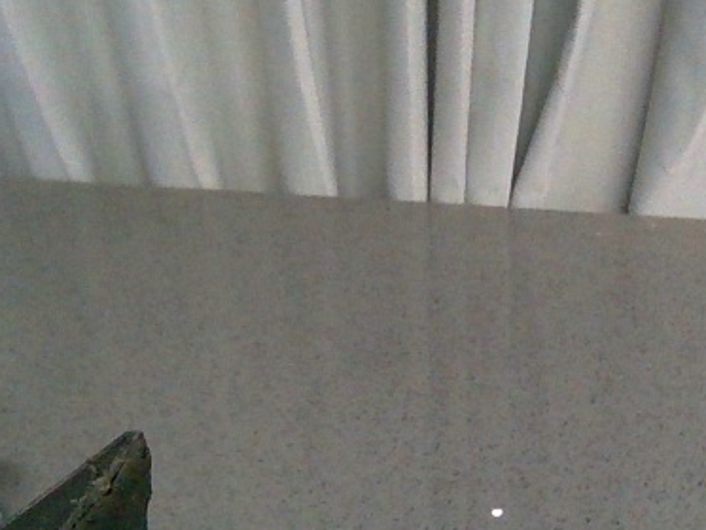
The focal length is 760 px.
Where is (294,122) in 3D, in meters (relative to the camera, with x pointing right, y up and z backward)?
(-0.052, 0.129, -0.691)

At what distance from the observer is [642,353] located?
1.623 ft

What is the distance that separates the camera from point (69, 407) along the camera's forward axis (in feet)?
1.590

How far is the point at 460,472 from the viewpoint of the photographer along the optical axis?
415mm

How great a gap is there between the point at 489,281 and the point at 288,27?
0.872 ft

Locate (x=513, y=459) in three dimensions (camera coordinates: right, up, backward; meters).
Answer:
(0.092, -0.111, -0.421)

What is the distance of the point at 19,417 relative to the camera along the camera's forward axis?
47.9 cm

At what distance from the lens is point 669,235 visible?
629mm

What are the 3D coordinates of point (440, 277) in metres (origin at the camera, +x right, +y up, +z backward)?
(0.069, -0.010, -0.594)

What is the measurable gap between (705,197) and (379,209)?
28.6 centimetres

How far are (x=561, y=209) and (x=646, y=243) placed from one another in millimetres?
89

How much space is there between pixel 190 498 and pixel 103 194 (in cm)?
43.4

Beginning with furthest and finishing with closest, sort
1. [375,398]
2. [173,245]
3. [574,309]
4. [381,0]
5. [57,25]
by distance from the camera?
[57,25], [173,245], [381,0], [574,309], [375,398]

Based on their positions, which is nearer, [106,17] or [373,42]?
[373,42]

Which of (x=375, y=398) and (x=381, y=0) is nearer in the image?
(x=375, y=398)

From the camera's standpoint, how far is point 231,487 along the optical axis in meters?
0.418

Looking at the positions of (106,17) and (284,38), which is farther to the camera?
(106,17)

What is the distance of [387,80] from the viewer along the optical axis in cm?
65.2

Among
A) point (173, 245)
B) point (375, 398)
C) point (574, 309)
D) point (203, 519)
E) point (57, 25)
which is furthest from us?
point (57, 25)

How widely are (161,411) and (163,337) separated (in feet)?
0.264

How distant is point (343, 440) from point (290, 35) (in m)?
0.354

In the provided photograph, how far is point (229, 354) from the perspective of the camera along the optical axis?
52.1cm

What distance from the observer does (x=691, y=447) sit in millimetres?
418
